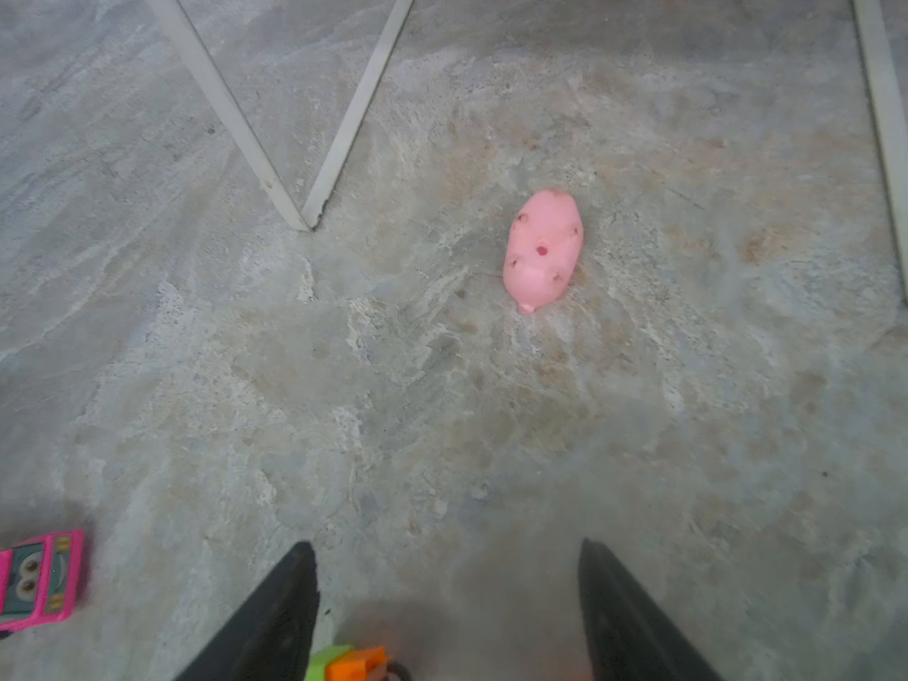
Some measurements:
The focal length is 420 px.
Q: Are my finger tips less than 20 cm off from the pink pig? (Y/N)
A: Y
